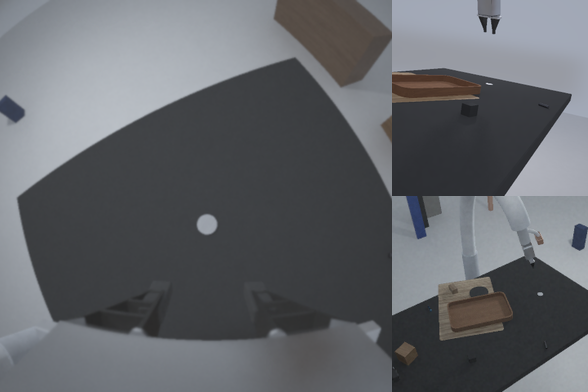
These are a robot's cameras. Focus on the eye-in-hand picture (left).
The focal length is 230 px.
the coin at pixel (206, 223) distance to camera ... 11 in
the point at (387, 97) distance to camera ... 48 in
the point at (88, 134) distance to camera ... 55 in
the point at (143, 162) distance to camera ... 13 in
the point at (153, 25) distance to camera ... 62 in
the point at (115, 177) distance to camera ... 13 in
